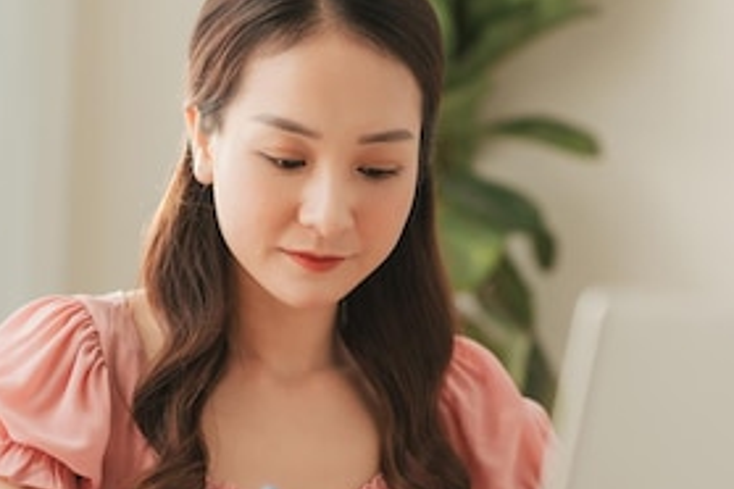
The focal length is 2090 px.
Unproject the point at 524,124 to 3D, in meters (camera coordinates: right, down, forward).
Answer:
(0.23, -0.18, 3.09)

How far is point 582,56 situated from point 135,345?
164cm

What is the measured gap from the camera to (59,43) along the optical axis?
3.33m

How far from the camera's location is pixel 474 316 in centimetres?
313

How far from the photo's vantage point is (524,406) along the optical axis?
1824mm

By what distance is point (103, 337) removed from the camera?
164 centimetres

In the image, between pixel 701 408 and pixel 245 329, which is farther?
pixel 245 329

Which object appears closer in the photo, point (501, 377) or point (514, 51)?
point (501, 377)

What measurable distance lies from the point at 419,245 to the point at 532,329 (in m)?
1.41

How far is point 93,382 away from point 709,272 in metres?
1.61

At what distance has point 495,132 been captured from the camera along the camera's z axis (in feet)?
10.3

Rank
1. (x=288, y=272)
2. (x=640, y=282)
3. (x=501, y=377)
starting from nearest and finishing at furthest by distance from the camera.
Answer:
1. (x=288, y=272)
2. (x=501, y=377)
3. (x=640, y=282)

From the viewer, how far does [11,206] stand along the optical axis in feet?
10.6

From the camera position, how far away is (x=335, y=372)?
173 centimetres

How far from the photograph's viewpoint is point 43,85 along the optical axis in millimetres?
3294

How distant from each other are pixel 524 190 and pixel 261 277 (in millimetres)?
1707

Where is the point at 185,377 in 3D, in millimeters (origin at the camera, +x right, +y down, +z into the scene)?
(-140, 103, 1620)

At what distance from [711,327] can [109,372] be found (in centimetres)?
89

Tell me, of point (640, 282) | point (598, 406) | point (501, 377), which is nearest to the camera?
point (598, 406)

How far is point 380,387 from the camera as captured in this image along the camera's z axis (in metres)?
1.72

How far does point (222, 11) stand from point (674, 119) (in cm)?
156

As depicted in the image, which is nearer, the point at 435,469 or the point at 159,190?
the point at 435,469

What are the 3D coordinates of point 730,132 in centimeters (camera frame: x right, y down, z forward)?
(53, -16, 302)
